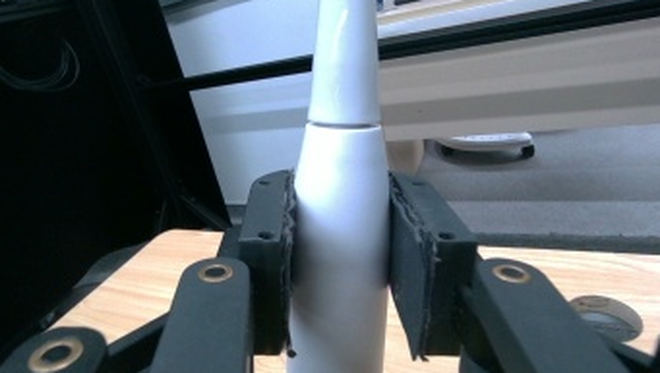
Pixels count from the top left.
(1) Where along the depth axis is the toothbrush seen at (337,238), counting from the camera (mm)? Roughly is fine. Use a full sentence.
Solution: The toothbrush seen at (337,238) is at a depth of 93 mm.
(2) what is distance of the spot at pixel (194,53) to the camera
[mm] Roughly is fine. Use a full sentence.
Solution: The z-distance from the camera to the spot at pixel (194,53) is 1661 mm.
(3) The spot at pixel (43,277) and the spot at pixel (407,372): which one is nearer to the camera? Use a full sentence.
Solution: When the spot at pixel (43,277) and the spot at pixel (407,372) are compared by distance to the camera, the closer is the spot at pixel (407,372).
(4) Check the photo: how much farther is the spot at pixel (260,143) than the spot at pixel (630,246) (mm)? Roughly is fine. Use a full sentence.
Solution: Relative to the spot at pixel (630,246), the spot at pixel (260,143) is further back by 344 mm.
